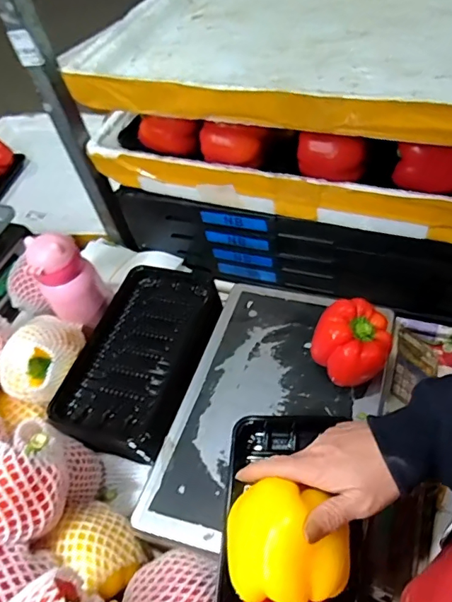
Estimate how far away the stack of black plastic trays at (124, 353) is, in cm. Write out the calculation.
Edge pixels: (178, 271), (94, 451)
Real size: about 26.4 cm
Size in pixels = sqrt((178 - 94)^2 + (451 - 271)^2) = 199 px
Focal length: about 480 px
Distance from the camera = focal length * real size / size in pixels = 480 * 26.4 / 199 = 63.7 cm
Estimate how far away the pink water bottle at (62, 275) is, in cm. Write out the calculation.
Edge pixels: (28, 236), (93, 328)
Real size: about 15.7 cm
Size in pixels = sqrt((93 - 28)^2 + (328 - 236)^2) = 113 px
Distance from the camera = focal length * real size / size in pixels = 480 * 15.7 / 113 = 66.7 cm
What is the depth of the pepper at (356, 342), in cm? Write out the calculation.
Edge pixels: (350, 298), (350, 387)
Real size: about 10.2 cm
Size in pixels = 387 - 298 = 89 px
Distance from the camera = focal length * real size / size in pixels = 480 * 10.2 / 89 = 55.0 cm
